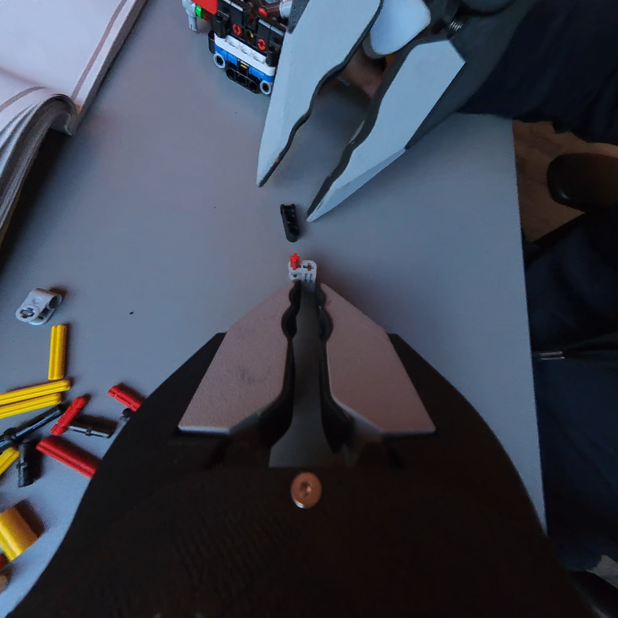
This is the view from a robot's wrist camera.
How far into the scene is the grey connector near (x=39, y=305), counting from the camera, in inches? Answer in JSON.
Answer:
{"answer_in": 4.4}
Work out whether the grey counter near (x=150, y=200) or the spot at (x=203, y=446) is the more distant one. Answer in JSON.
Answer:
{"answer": "grey counter near (x=150, y=200)"}
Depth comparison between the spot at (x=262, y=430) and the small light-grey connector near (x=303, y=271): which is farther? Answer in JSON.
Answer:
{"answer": "small light-grey connector near (x=303, y=271)"}
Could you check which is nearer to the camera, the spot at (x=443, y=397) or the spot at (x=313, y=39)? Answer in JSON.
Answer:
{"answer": "spot at (x=443, y=397)"}
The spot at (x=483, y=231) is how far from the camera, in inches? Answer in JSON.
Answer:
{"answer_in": 8.4}
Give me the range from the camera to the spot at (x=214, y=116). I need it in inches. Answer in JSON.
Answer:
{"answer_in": 6.6}
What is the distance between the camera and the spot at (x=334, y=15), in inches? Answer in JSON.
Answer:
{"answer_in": 4.3}
